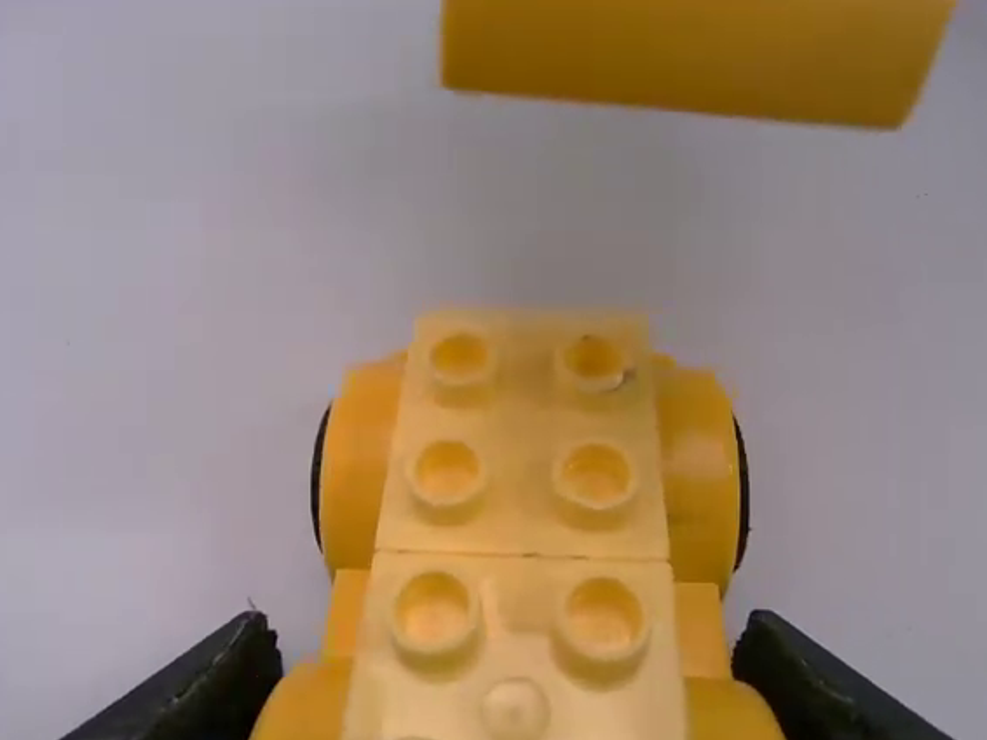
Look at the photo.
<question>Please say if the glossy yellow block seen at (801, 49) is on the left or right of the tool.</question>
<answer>My answer: right.</answer>
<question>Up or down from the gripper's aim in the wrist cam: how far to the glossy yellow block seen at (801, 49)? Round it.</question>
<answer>You need 7 cm up.</answer>
